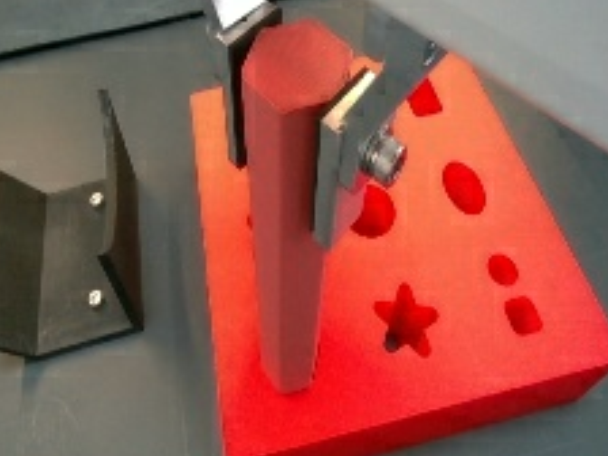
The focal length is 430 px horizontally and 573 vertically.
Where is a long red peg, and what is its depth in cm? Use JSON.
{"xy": [291, 71], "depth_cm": 11.9}
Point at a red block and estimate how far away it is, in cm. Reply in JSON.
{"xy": [498, 318], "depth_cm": 24.7}
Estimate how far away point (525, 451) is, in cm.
26.2
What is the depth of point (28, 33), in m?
0.458
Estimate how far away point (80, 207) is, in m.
0.355
